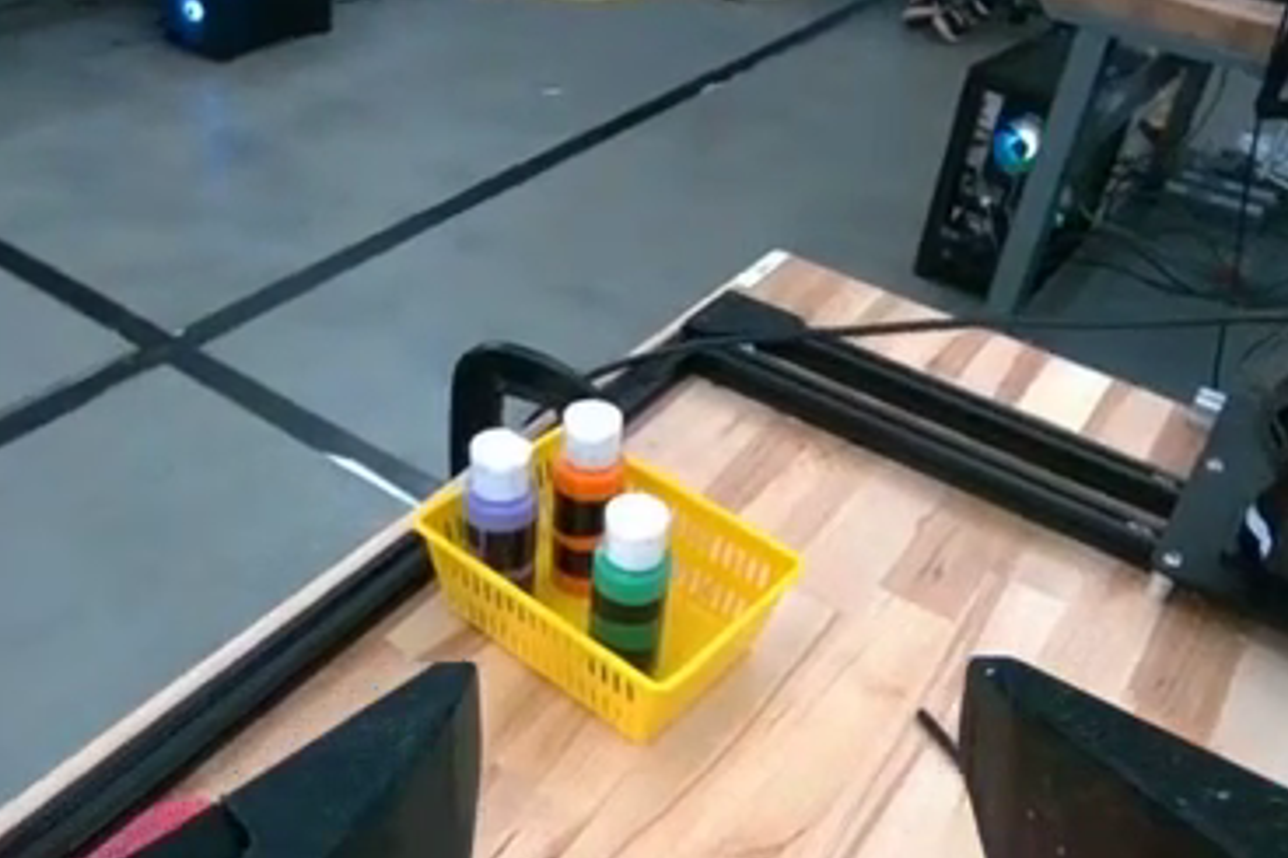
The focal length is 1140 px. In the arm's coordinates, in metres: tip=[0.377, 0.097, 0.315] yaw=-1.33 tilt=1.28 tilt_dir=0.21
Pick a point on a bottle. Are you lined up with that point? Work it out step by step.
Bottle: pixel (635, 555)
Going straight down, the gripper lands: below the image
Gap right in the image ≈ 0.008 m
Gap up in the image ≈ 0.297 m
Image right, in the arm's axes = (cos(yaw), sin(yaw)) = (cos(-1.33), sin(-1.33)) = (0.238, -0.971)
Image up, in the arm's axes = (-sin(yaw), cos(yaw)) = (0.971, 0.238)
Move = gap right × image right + gap up × image up = 0.008 × (0.238, -0.971) + 0.297 × (0.971, 0.238) = (0.290, 0.063) m
Target = tip + move = (0.377, 0.097) + (0.290, 0.063) = (0.667, 0.160) m
Distance to move = √(0.290² + 0.063²) = 0.297 m
Lined up (within 0.02 m)? 0.297 ≥ 0.02, so no
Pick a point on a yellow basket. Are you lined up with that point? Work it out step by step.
Yellow basket: pixel (736, 565)
Going straight down, the gripper lands: below the image
Gap right in the image ≈ 0.062 m
Gap up in the image ≈ 0.353 m
Image right, in the arm's axes = (cos(yaw), sin(yaw)) = (cos(-1.33), sin(-1.33)) = (0.238, -0.971)
Image up, in the arm's axes = (-sin(yaw), cos(yaw)) = (0.971, 0.238)
Move = gap right × image right + gap up × image up = 0.062 × (0.238, -0.971) + 0.353 × (0.971, 0.238) = (0.358, 0.024) m
Target = tip + move = (0.377, 0.097) + (0.358, 0.024) = (0.735, 0.121) m
Distance to move = √(0.358² + 0.024²) = 0.359 m
Lined up (within 0.02 m)? 0.359 ≥ 0.02, so no
